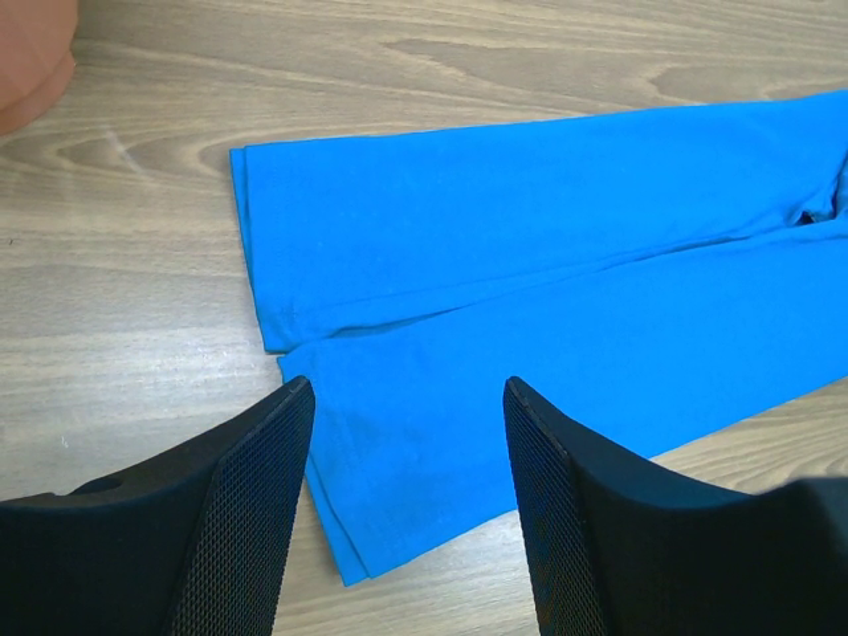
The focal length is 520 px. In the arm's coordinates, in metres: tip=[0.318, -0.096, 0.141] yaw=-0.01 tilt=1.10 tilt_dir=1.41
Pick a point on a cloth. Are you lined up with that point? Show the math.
Cloth: pixel (643, 264)
Going straight down, the gripper lands at: (348, 408)
Offset right in the image ≈ 0.185 m
Offset up in the image ≈ 0.091 m
Image right, in the arm's axes = (cos(yaw), sin(yaw)) = (cos(-0.01), sin(-0.01)) = (1.000, -0.010)
Image up, in the arm's axes = (-sin(yaw), cos(yaw)) = (0.010, 1.000)
Move = offset right · image right + offset up · image up = 0.185 · (1.000, -0.010) + 0.091 · (0.010, 1.000) = (0.186, 0.089) m
Goal = tip + move = (0.318, -0.096) + (0.186, 0.089) = (0.504, -0.007) m
Length of the move = √(0.186² + 0.089²) = 0.206 m
Lined up (within 0.02 m)? 0.206 ≥ 0.02, so no
